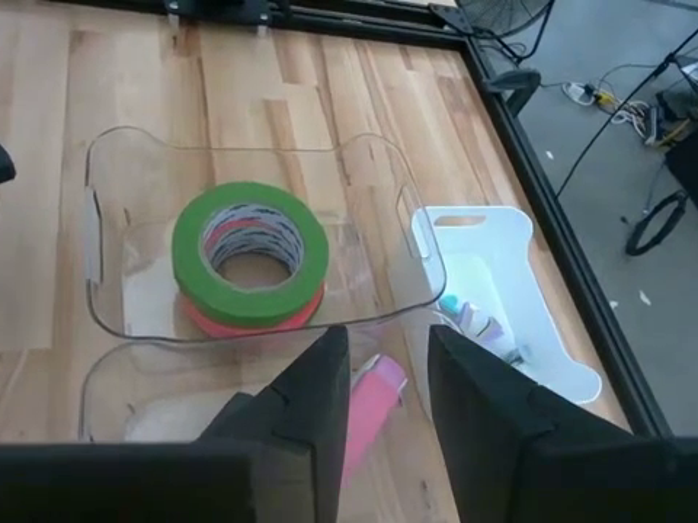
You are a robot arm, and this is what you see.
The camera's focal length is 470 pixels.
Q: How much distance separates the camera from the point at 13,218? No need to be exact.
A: 39 cm
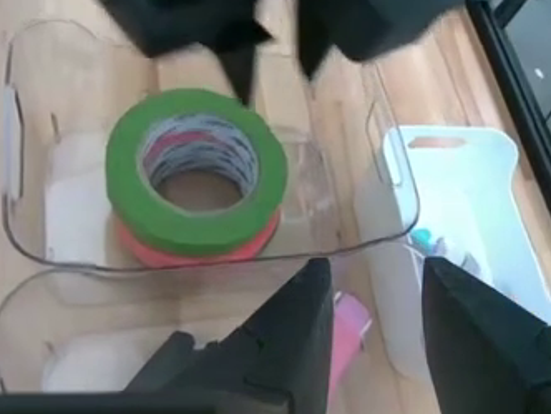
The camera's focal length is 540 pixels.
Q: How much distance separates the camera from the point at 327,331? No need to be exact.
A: 9 cm
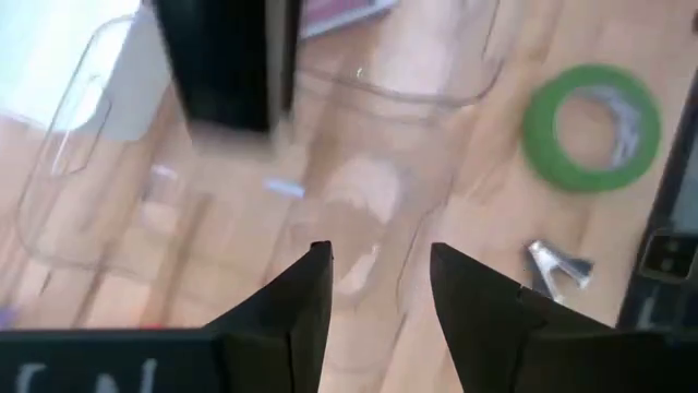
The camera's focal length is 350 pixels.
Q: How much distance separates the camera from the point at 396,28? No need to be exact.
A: 35 cm
